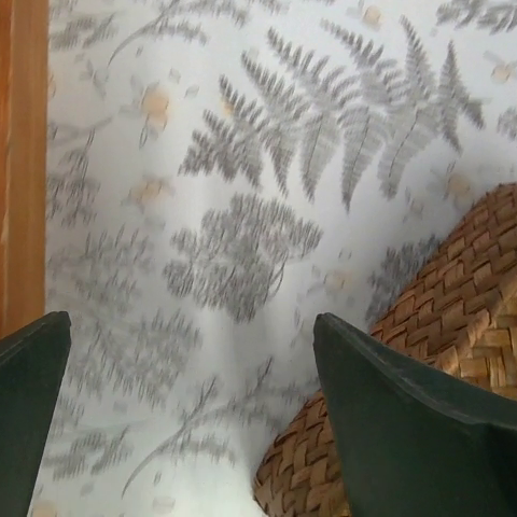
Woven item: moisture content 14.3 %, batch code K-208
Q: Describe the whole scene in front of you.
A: I see a pale surface covered in a botanical print of grey ferns, leafy sprigs and small yellowish flowers. A brown woven object is at the lower right, partly hidden behind one of my dark gripper fingers. A brown, wood-like strip runs down the left side.
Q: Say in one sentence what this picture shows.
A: A woven brown object rests on a white surface printed with grey ferns and other plants, with my two dark gripper fingers at the bottom and a strip of brown wood along the left edge.
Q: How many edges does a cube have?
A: A cube has 12 edges.
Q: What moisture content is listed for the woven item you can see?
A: The woven item's moisture content is listed as 14.3 %.
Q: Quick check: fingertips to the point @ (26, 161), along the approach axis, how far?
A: ~70 millimetres.
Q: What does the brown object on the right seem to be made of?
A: Woven plant fibre, like wicker
